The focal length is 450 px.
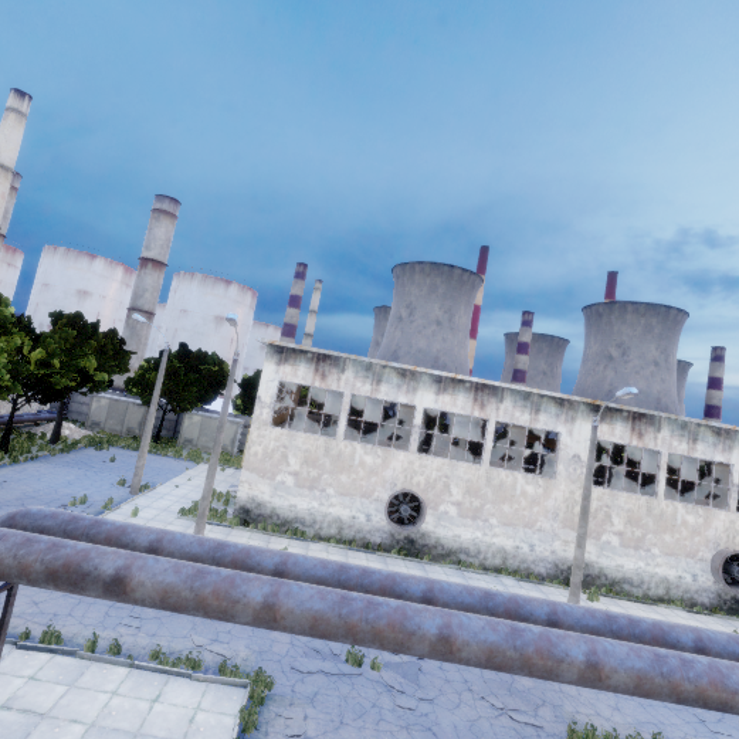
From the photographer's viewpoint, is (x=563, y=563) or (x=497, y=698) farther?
(x=563, y=563)

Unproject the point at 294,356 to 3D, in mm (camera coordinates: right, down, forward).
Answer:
(-4270, -726, 25156)

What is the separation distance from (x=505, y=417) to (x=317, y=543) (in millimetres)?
12273

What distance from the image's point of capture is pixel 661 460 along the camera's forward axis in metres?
26.6

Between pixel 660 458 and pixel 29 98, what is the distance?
65419mm

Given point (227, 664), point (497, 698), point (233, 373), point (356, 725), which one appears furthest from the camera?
point (233, 373)

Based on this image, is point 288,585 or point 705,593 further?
point 705,593

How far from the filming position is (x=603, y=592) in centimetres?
2558

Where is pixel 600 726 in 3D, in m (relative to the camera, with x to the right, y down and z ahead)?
(6.49, 10.11, 13.89)

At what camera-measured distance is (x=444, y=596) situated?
697cm

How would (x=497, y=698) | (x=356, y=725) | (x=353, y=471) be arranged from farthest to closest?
1. (x=353, y=471)
2. (x=497, y=698)
3. (x=356, y=725)

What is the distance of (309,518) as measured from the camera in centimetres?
2483

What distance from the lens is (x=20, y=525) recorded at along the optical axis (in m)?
6.47

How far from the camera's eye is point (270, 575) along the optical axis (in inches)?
265

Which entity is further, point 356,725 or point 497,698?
point 497,698

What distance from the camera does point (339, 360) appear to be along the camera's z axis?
25.4m

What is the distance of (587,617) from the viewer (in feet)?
23.5

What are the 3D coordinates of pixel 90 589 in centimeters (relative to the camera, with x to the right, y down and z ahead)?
(-345, 270, 556)

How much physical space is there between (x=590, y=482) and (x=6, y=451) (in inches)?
1356

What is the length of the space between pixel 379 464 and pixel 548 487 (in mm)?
9382

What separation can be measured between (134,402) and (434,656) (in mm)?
43704

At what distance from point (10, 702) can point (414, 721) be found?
9460mm

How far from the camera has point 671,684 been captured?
6078mm
